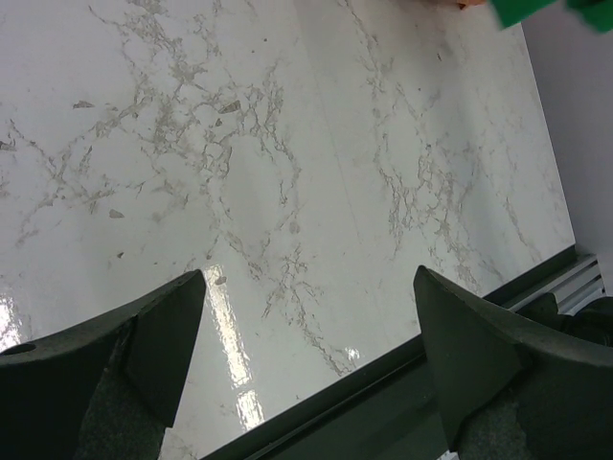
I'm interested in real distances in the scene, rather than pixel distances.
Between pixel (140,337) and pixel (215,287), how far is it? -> Around 24.9 centimeters.
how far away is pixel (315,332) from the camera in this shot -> Maybe 38.8 centimeters.
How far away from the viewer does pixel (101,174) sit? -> Somewhere near 30.0 centimeters.
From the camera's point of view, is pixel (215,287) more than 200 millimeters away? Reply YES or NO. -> YES
